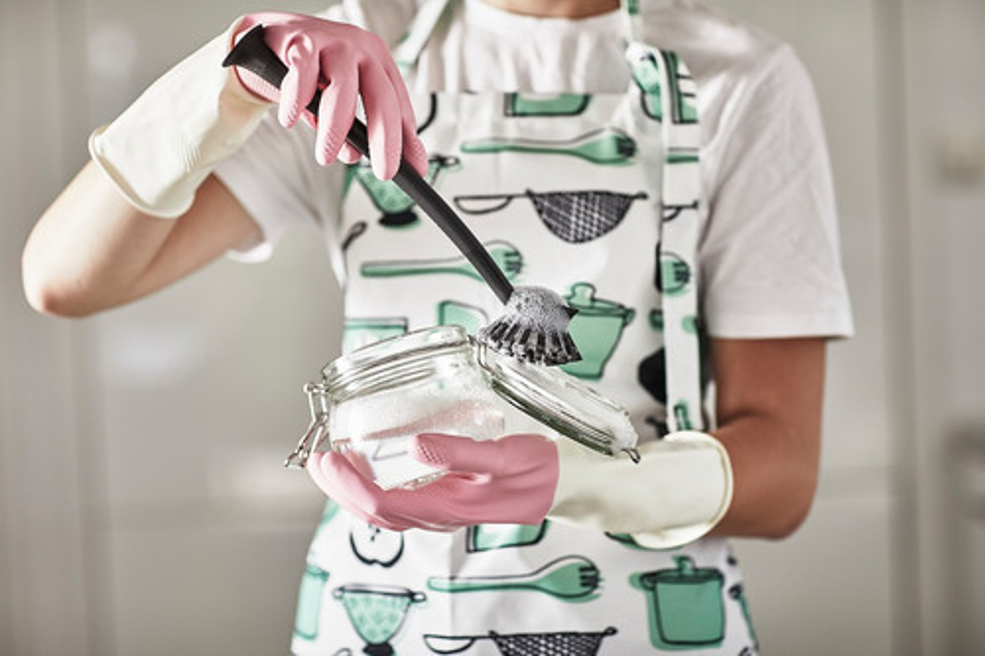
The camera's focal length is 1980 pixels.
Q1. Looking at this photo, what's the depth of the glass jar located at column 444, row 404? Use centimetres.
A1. 113.4

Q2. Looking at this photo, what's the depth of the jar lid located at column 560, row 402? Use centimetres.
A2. 110.8

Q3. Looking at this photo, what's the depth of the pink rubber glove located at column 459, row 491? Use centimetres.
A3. 116.8

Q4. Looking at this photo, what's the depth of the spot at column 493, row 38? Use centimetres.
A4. 147.9

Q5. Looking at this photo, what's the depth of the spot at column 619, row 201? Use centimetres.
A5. 143.1

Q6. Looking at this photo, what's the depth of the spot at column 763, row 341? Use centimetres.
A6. 145.2

